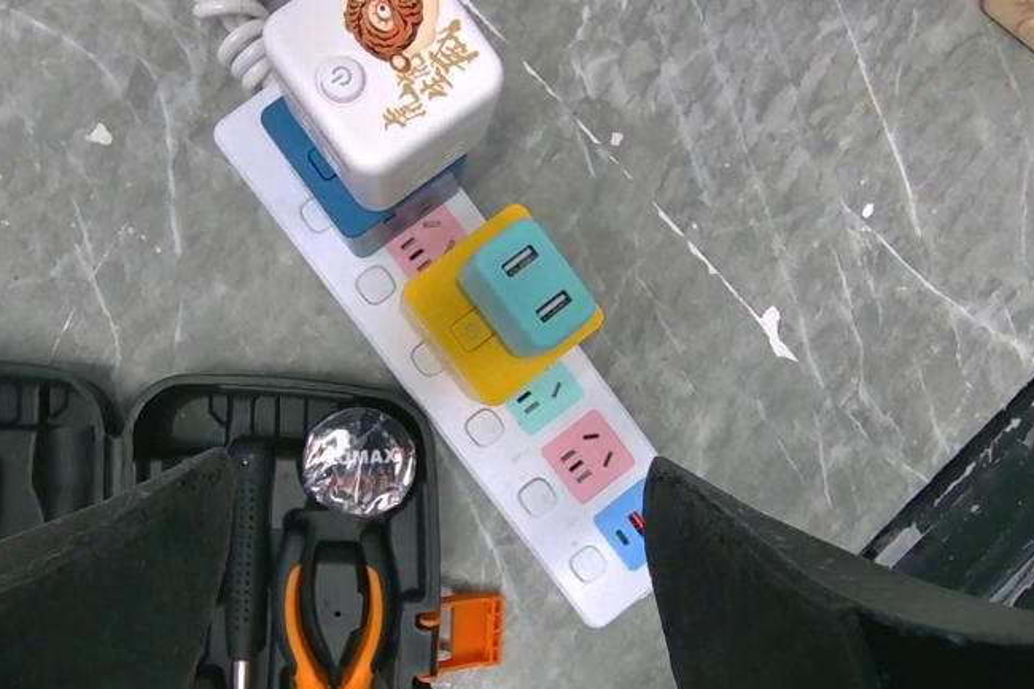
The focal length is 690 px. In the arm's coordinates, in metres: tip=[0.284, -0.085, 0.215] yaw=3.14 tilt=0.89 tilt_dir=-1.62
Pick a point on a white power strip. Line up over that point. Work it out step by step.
White power strip: at (540, 470)
Spot straight below the gripper: (430, 424)
Error right in the image ≈ 0.052 m
Error up in the image ≈ -0.022 m
Image right, in the arm's axes = (cos(yaw), sin(yaw)) = (cos(3.14), sin(3.14)) = (-1.000, 0.002)
Image up, in the arm's axes = (-sin(yaw), cos(yaw)) = (-0.002, -1.000)
Move = error right × image right + error up × image up = 0.052 × (-1.000, 0.002) + (-0.022) × (-0.002, -1.000) = (-0.052, 0.022) m
Target = tip + move = (0.284, -0.085) + (-0.052, 0.022) = (0.232, -0.063) m
Distance to move = √((-0.052)² + 0.022²) = 0.056 m
Lined up to begin with (within 0.02 m)? 0.056 ≥ 0.02, so no
